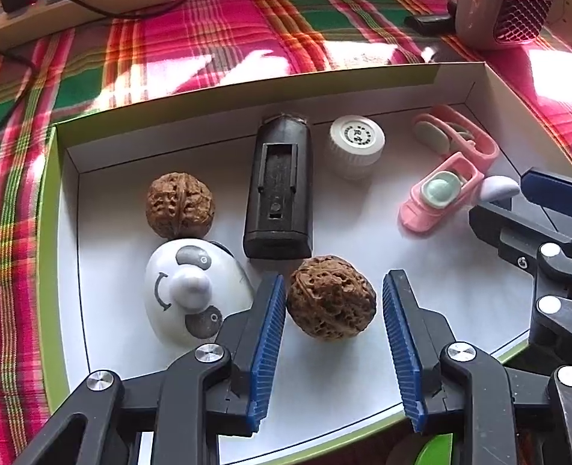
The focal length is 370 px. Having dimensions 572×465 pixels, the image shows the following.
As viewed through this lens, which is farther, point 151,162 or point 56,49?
point 56,49

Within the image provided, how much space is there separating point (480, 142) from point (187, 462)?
0.20 m

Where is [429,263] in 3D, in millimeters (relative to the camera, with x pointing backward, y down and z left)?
(-157, 15, -63)

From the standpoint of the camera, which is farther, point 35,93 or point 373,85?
point 35,93

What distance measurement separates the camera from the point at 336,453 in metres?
0.12

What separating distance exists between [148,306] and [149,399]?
49 mm

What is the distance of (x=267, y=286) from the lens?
0.11 metres

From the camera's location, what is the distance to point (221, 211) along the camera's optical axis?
163 mm

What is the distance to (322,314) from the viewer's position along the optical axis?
119 millimetres

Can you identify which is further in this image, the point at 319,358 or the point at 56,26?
the point at 56,26

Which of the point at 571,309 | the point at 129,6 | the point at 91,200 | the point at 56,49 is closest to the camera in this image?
the point at 571,309

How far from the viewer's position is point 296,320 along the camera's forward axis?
0.13 meters

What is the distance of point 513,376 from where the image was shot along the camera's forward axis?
70mm

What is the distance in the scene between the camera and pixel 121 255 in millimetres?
149

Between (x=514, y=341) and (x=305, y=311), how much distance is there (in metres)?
0.10

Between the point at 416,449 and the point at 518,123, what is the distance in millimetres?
177

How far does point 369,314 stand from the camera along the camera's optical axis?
0.12m

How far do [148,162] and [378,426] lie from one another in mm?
151

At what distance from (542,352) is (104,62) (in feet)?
0.95

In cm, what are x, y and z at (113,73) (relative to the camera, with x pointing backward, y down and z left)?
(-21.1, -10.0, 11.7)

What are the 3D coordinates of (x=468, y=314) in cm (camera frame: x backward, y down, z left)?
(-14.5, 3.7, -7.8)

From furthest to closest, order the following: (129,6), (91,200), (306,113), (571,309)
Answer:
(129,6) → (306,113) → (91,200) → (571,309)

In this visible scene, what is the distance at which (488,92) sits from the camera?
0.624 feet
